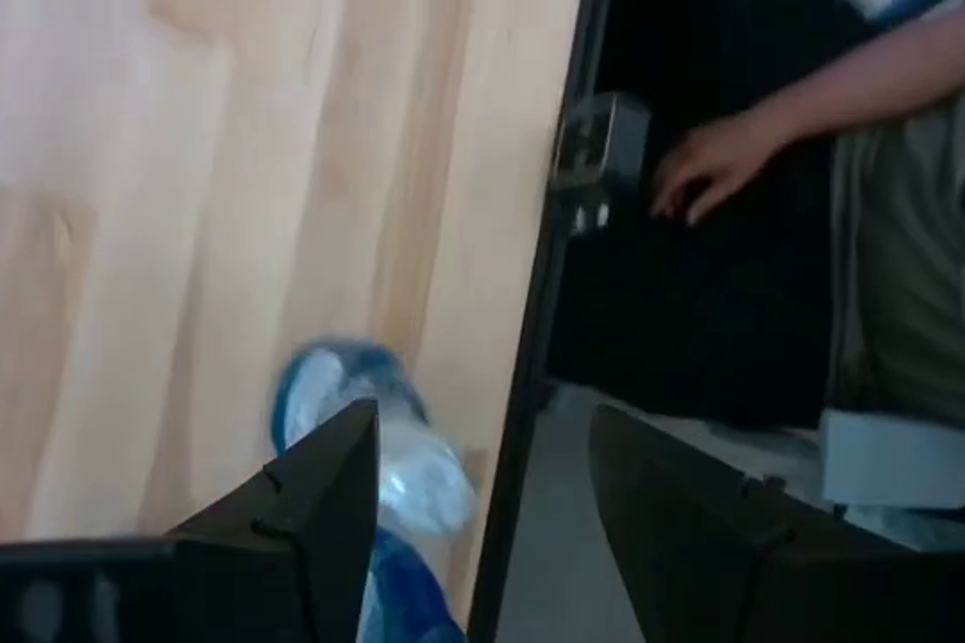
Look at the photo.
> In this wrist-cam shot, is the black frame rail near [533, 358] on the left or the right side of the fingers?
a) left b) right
b
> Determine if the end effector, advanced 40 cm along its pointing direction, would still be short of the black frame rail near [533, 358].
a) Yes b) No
b
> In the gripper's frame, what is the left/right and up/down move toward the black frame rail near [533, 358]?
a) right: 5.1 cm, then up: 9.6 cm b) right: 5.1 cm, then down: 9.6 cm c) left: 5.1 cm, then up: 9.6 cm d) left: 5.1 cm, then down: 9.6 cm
b
